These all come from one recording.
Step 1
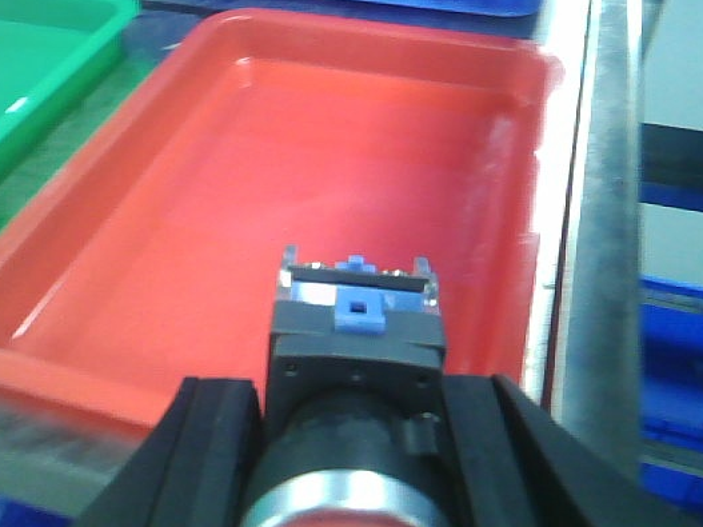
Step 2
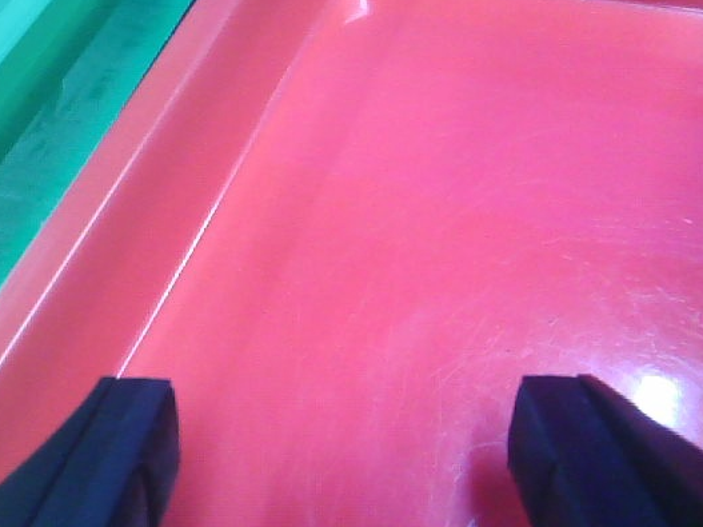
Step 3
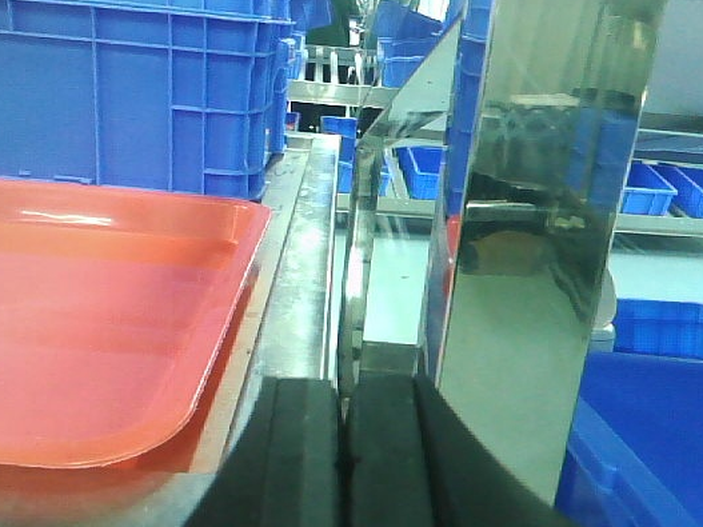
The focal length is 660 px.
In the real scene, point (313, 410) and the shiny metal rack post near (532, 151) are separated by 4.4 inches, point to point.
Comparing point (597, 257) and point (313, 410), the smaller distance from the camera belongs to point (313, 410).
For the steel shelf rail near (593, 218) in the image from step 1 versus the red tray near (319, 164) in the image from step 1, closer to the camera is the steel shelf rail.
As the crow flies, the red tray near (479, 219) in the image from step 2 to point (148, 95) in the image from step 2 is 4.1 inches.
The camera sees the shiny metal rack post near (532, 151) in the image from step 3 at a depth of 7.1 inches.
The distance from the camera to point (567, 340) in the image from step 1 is 12.1 inches.
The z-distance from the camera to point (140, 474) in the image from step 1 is 3.4 inches.
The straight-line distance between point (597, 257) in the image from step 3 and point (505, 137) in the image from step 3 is 1.7 inches.
